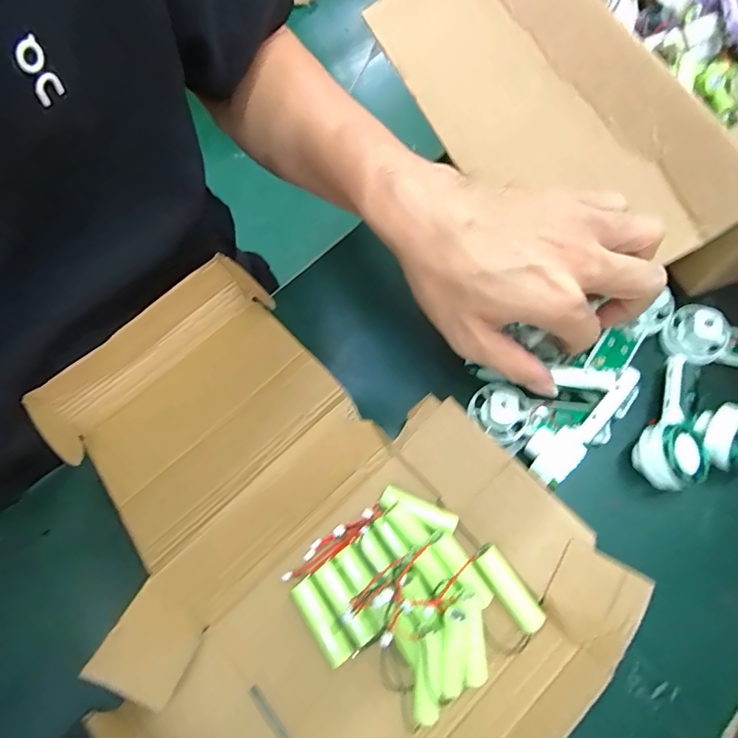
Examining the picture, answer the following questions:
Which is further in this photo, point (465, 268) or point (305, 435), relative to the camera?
point (305, 435)

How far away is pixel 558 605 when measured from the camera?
0.894 ft

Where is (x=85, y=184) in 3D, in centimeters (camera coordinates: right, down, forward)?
(-15.1, -9.8, 24.9)

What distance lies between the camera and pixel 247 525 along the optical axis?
0.999 ft

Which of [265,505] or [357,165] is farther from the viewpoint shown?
[265,505]

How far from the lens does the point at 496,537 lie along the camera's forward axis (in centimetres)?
29.2

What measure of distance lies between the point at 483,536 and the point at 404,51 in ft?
1.264

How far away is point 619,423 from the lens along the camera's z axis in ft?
1.053

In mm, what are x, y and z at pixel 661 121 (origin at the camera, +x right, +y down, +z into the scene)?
(183, -155, 293)

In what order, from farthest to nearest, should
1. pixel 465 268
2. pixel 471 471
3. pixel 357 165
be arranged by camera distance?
pixel 471 471, pixel 357 165, pixel 465 268

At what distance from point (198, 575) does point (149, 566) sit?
2.9 centimetres

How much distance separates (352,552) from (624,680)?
0.172 meters

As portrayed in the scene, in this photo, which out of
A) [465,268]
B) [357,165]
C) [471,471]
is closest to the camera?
[465,268]

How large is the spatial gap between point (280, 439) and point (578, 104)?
0.310 meters

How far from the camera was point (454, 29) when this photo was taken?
0.391 m

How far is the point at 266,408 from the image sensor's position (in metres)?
0.325

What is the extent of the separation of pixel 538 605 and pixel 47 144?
352 millimetres

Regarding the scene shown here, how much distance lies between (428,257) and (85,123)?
0.179 m

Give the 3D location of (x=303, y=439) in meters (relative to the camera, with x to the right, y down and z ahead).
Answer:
(-0.044, 0.047, 0.313)

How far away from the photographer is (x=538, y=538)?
28.4 centimetres

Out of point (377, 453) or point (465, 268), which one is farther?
point (377, 453)

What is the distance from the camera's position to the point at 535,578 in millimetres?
279

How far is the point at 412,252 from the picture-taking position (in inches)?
10.08
